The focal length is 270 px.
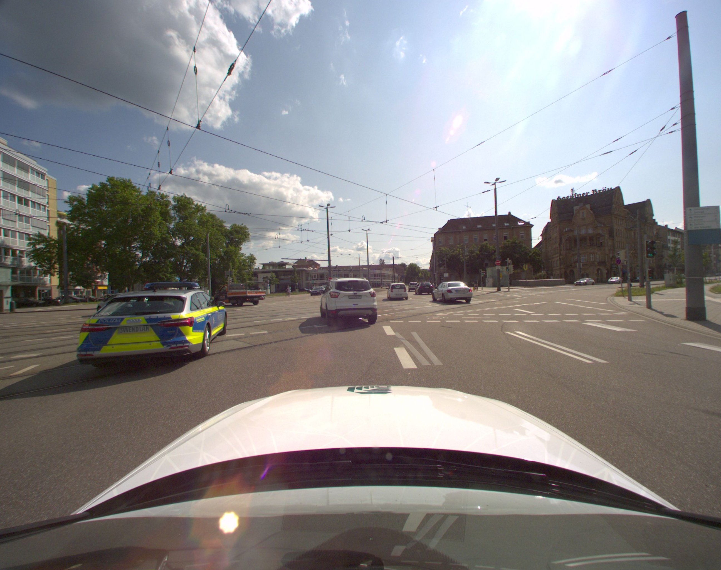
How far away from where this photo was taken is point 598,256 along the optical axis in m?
67.9

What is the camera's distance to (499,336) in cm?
730

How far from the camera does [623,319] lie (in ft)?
32.5

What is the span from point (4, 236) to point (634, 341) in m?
66.7

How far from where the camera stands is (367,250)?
6357 centimetres

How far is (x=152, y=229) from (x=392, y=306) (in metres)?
44.3

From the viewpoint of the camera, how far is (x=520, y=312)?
1229cm

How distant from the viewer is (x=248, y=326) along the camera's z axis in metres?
10.1

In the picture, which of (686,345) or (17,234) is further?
(17,234)

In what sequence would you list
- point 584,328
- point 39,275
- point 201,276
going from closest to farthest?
point 584,328, point 39,275, point 201,276

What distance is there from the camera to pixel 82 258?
38406mm

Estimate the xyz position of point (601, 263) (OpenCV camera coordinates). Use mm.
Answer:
(59090, -4786, 67600)

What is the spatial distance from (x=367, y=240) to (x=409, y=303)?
46167 mm

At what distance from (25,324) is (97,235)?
38.6m

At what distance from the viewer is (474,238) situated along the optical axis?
7513cm

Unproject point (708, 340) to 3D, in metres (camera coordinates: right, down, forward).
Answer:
(8.27, 1.36, 6.50)

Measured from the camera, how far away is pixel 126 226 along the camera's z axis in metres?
39.3

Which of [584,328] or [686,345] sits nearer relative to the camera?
[686,345]

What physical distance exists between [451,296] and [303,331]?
1123 cm

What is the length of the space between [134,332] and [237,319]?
8.87m

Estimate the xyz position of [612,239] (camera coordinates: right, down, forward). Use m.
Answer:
(67.71, -11.87, 74.12)

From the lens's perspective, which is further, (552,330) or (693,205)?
(693,205)

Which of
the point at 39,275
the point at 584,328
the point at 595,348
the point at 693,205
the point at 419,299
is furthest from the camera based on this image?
the point at 39,275
